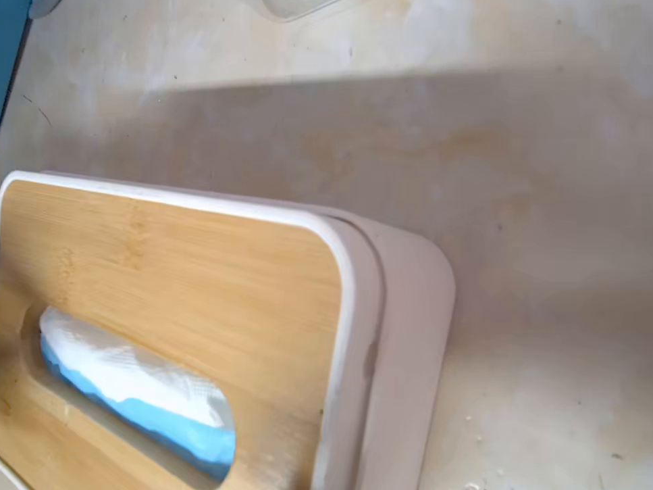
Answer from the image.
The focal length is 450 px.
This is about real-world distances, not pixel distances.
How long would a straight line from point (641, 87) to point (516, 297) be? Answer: 0.063 m.
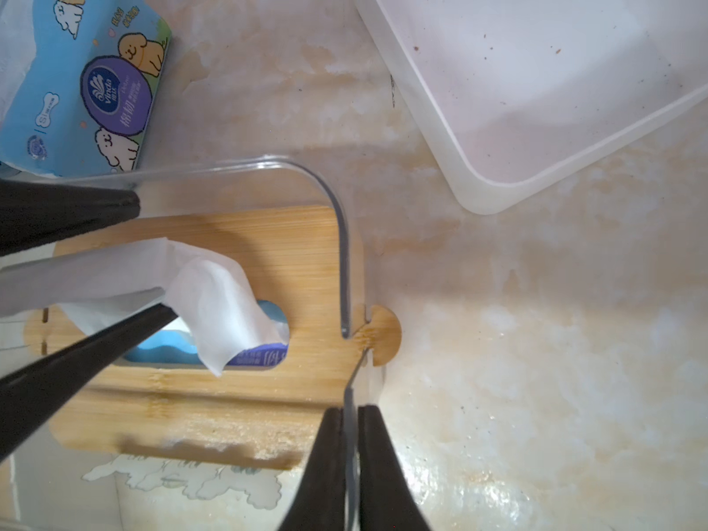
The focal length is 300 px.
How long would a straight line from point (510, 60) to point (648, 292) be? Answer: 0.143 m.
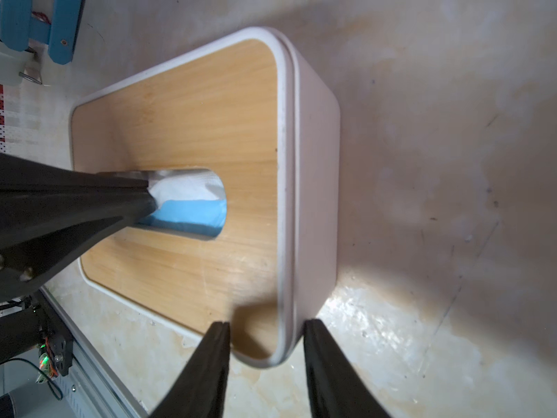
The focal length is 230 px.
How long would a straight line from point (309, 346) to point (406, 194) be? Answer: 0.083 m.
